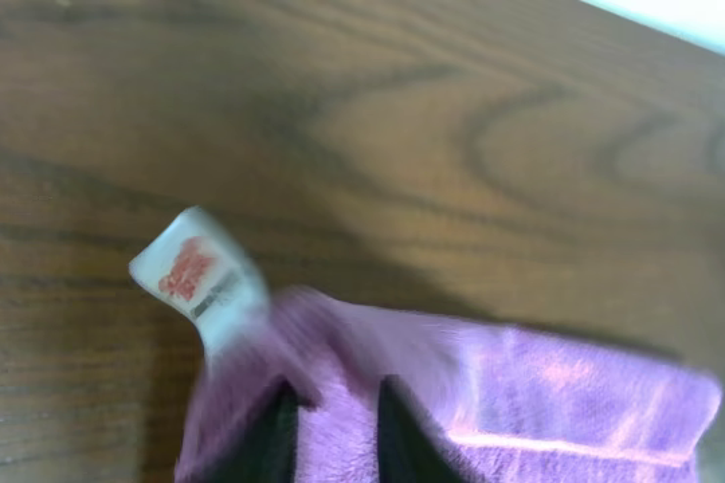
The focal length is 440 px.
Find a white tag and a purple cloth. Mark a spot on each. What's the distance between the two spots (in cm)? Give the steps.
White tag: at (194, 269), depth ≈ 14.0 cm
Purple cloth: at (555, 408), depth ≈ 20.5 cm
Offset across the image ≈ 16.5 cm
Depth offset = 20.5 - 14.0 = 6.5 cm
Straight-line distance = √(offset across the image² + depth offset²) = √(16.5² + 6.5²) = 17.7 cm
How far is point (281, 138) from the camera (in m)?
0.164
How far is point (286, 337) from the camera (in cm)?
14.9
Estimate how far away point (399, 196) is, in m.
0.186
